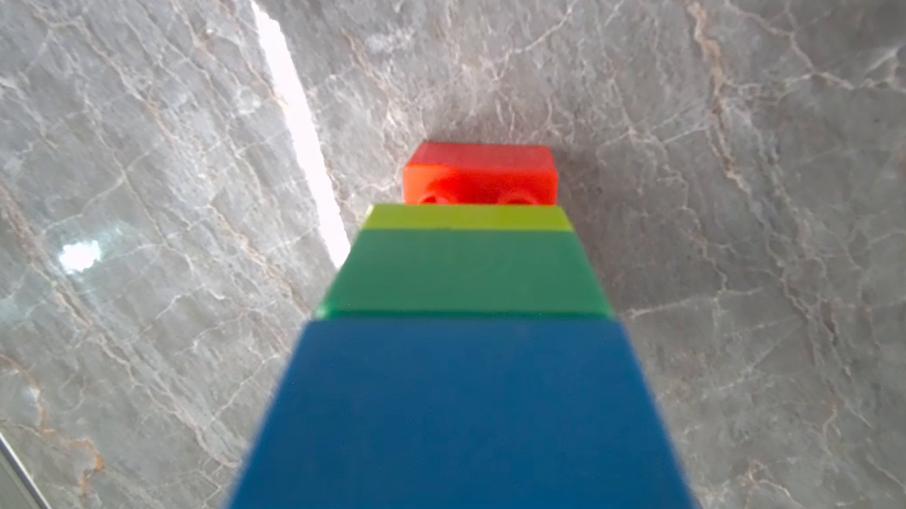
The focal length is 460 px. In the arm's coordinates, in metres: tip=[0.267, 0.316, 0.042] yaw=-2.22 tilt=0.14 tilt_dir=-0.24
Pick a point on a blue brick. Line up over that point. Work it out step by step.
Blue brick: at (526, 491)
Spot straight below the gripper: (466, 352)
Offset right in the image ≈ 0.008 m
Offset up in the image ≈ 0.045 m (measured in the arm's xy plane; from this camera angle, the point appears below the landing spot)
Image right, in the arm's axes = (cos(yaw), sin(yaw)) = (cos(-2.22), sin(-2.22)) = (-0.605, -0.797)
Image up, in the arm's axes = (-sin(yaw), cos(yaw)) = (0.797, -0.605)
Move = offset right × image right + offset up × image up = 0.008 × (-0.605, -0.797) + 0.045 × (0.797, -0.605) = (0.031, -0.034) m
Target = tip + move = (0.267, 0.316) + (0.031, -0.034) = (0.298, 0.282) m
Distance to move = √(0.031² + (-0.034)²) = 0.046 m
Lined up to begin with (within 0.02 m)? 0.046 ≥ 0.02, so no
